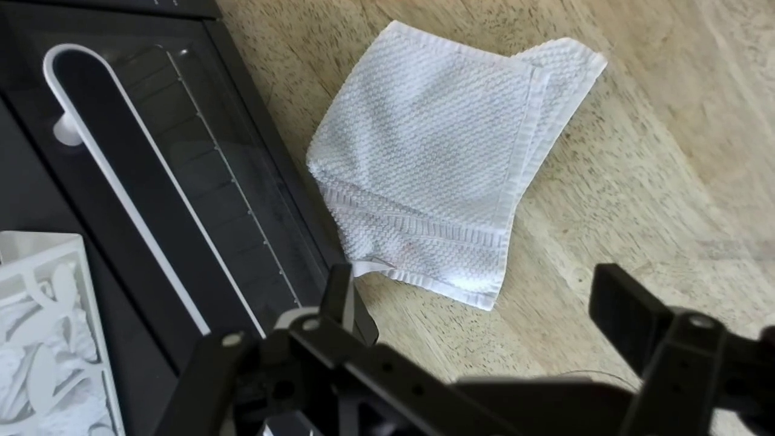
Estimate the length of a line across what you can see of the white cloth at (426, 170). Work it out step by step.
True size ≈ 19.5 cm
Endpoints: (380, 271), (482, 50)
Size in pixels = √((482 - 380)² + (271 - 50)²) = 243 px
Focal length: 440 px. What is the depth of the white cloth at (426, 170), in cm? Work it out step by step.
Distance from the camera = focal length · true size / size in pixels = 440 · 19.5 / 243 = 35.3 cm
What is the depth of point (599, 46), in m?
0.326
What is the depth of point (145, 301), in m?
0.197
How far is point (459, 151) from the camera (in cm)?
34.4
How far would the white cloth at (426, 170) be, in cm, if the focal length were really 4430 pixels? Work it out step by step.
Distance from the camera = focal length · true size / size in pixels = 4430 · 19.5 / 243 = 355.5 cm
